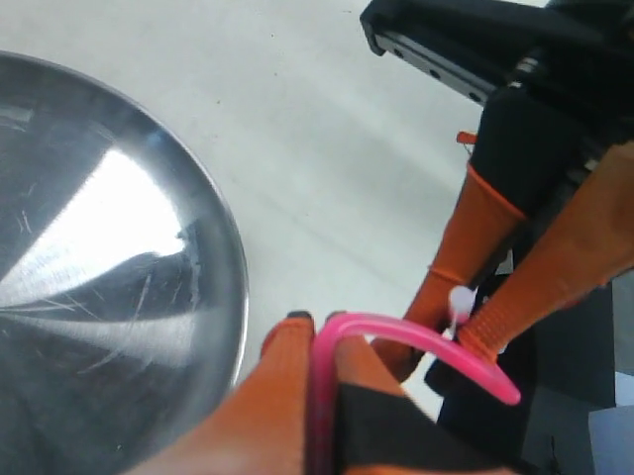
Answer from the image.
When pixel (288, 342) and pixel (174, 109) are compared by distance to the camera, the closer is pixel (288, 342).
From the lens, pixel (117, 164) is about twenty-seven centimetres away.
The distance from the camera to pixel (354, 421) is seven centimetres.
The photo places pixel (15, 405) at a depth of twenty-three centimetres.
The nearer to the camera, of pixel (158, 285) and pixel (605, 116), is pixel (605, 116).
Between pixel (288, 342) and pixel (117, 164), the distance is twenty-one centimetres.
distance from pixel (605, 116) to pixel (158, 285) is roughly twenty-two centimetres
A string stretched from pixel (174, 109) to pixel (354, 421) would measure twenty-six centimetres.
